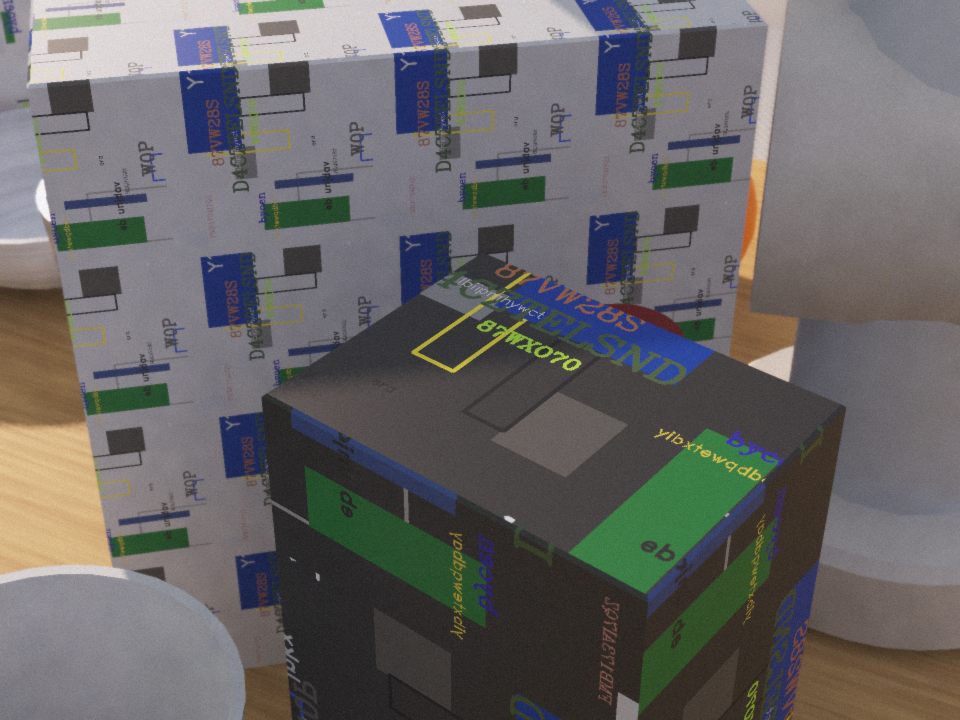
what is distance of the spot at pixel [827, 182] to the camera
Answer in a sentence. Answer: The distance between the lens and the spot at pixel [827, 182] is 41.3 cm.
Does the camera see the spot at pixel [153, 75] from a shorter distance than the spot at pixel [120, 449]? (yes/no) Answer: yes
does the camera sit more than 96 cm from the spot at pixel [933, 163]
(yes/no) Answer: no
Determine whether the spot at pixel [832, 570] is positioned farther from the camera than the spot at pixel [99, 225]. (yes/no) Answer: yes
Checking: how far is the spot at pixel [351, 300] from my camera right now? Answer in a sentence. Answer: In this image, the depth of the spot at pixel [351, 300] is roughly 40.6 cm.
